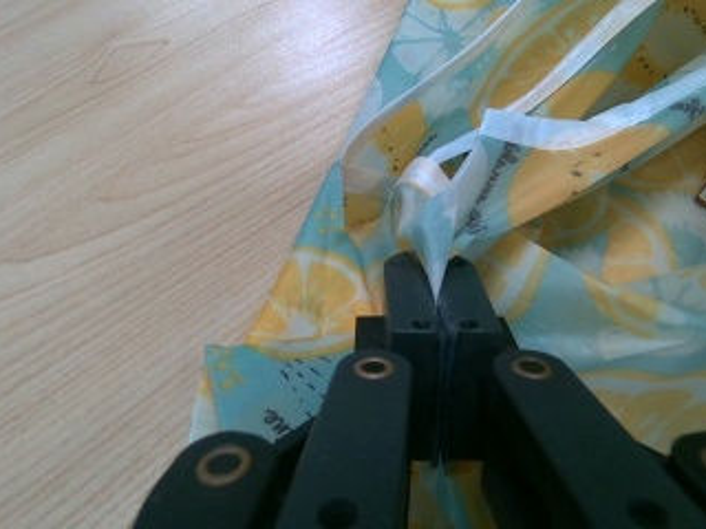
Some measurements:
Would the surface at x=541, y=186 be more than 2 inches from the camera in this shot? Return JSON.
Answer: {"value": true}
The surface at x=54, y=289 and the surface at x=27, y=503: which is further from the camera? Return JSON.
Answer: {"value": "surface at x=54, y=289"}
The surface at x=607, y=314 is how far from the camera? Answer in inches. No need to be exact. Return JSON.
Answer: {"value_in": 4}
